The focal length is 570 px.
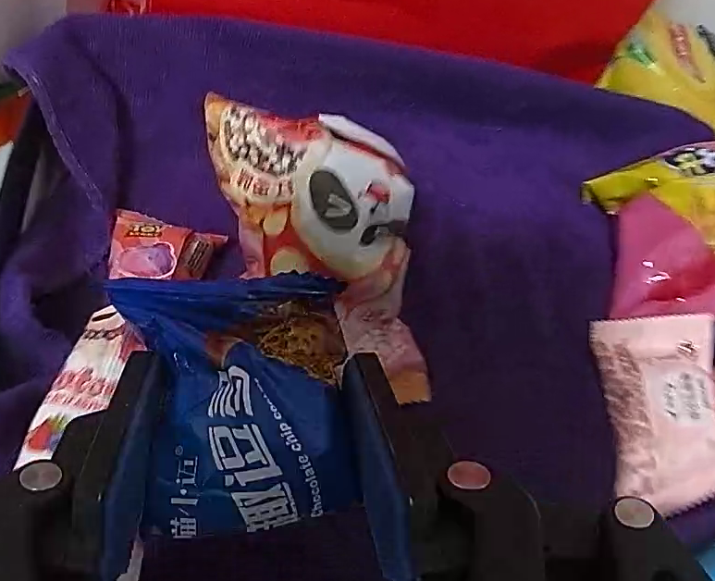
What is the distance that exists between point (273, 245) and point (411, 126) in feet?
0.399

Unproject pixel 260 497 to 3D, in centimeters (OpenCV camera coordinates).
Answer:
(-1.7, 3.9, 10.0)

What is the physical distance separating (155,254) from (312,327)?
53mm

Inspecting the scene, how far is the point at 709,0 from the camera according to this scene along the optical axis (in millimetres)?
369

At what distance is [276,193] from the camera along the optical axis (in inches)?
5.27

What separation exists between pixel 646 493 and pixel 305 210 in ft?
0.510

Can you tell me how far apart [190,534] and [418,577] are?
0.048 m

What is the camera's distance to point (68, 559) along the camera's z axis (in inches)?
2.53

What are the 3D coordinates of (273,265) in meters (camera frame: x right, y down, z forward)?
(-0.020, -0.006, 0.136)

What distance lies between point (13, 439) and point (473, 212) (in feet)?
0.601

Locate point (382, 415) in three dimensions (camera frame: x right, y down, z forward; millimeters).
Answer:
(5, 22, 99)

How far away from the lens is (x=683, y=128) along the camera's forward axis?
271 millimetres

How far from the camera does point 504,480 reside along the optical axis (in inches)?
3.25

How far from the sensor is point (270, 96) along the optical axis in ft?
0.668

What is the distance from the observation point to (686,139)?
26.9cm

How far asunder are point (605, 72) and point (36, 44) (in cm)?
26.9

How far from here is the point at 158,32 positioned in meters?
0.183

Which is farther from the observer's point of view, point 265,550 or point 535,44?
point 535,44

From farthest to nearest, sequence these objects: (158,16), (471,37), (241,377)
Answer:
1. (471,37)
2. (158,16)
3. (241,377)

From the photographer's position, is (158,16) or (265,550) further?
(158,16)

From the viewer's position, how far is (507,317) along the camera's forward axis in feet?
0.677

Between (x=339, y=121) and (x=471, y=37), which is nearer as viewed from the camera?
(x=339, y=121)

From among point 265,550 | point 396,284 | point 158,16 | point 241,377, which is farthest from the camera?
point 158,16
